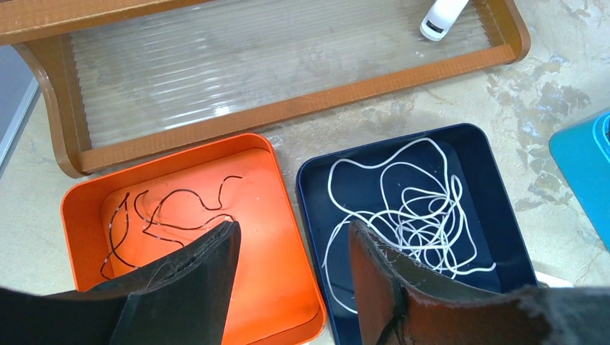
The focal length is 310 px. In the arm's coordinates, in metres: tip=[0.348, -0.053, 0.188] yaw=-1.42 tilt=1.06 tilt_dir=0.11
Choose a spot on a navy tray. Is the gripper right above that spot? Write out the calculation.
Navy tray: pixel (460, 139)
Spot straight below the gripper: (290, 237)
Offset right in the image ~ 0.170 m
Offset up in the image ~ 0.096 m
Image right, in the arm's axes = (cos(yaw), sin(yaw)) = (cos(-1.42), sin(-1.42)) = (0.150, -0.989)
Image up, in the arm's axes = (-sin(yaw), cos(yaw)) = (0.989, 0.150)
Move = offset right * image right + offset up * image up = 0.170 * (0.150, -0.989) + 0.096 * (0.989, 0.150) = (0.120, -0.154) m
Target = tip + move = (0.348, -0.053) + (0.120, -0.154) = (0.468, -0.207) m
Distance to move = sqrt(0.120**2 + (-0.154)**2) = 0.195 m
Lined up (within 0.02 m)? 0.195 >= 0.02, so no
